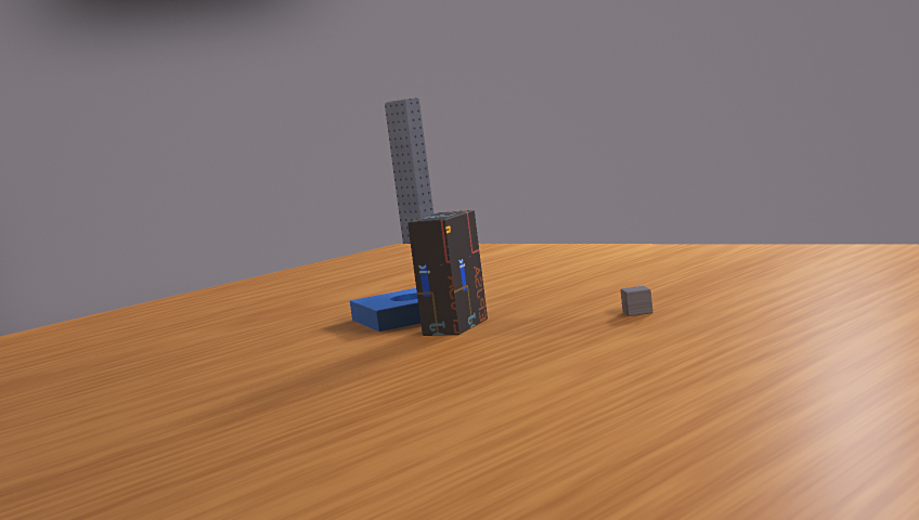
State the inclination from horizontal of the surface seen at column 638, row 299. approximately 90°
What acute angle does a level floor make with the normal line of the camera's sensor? approximately 8°
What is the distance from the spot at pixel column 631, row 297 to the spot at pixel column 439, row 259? approximately 15.6 centimeters
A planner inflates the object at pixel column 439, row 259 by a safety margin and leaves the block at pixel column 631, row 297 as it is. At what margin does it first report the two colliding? approximately 11.7 centimeters
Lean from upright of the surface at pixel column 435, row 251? approximately 0°
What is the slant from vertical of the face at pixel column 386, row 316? approximately 0°
